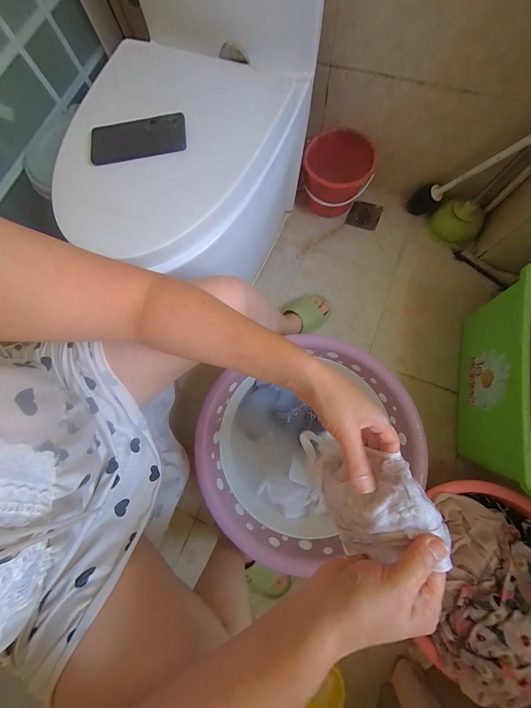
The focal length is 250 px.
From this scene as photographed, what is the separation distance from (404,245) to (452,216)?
149 mm

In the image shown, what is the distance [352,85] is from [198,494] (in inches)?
46.89

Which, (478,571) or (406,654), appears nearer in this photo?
(478,571)

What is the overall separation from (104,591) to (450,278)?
109.8 centimetres

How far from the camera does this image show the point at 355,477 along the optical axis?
0.752 feet

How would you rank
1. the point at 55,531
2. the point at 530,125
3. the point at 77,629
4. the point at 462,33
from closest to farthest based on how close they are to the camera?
the point at 55,531, the point at 77,629, the point at 462,33, the point at 530,125

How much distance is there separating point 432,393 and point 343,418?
0.667m

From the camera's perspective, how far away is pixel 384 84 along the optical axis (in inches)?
25.10

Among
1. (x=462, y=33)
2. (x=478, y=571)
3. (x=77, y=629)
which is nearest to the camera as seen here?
(x=77, y=629)

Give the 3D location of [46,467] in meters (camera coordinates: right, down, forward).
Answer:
(-0.202, 0.105, 0.231)

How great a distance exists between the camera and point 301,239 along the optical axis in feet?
2.890

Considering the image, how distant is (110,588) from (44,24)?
46.06 inches

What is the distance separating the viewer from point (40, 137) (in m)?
0.663

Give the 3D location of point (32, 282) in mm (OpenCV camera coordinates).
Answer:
(-164, -51, 177)

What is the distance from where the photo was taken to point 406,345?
786 mm

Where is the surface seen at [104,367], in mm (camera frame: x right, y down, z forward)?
(-223, 19, 346)

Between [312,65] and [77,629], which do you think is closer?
[77,629]

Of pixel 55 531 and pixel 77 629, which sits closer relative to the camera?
pixel 55 531

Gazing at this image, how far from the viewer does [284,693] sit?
0.603 ft

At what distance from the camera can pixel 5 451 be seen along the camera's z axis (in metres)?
0.194

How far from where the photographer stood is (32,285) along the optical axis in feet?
0.581

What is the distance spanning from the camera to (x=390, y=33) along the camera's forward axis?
58.2cm

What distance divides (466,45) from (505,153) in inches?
9.81
